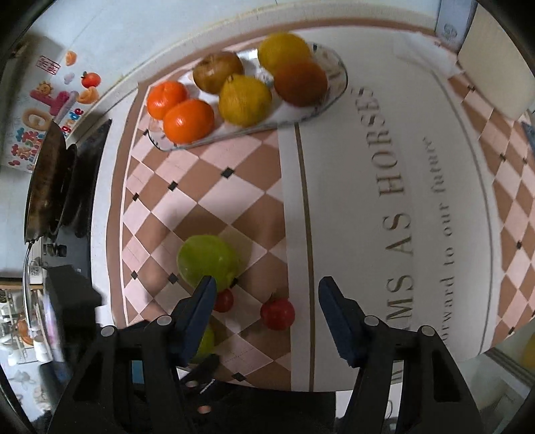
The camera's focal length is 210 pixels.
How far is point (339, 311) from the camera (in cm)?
7.8
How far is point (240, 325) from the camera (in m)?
0.20
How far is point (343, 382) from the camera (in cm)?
16.3
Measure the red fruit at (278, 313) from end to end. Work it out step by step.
Physical span ≈ 3.2 cm
Edge pixels: (259, 312), (295, 315)
Span in the image = √((295 - 259)² + (315 - 312)²) = 36 px
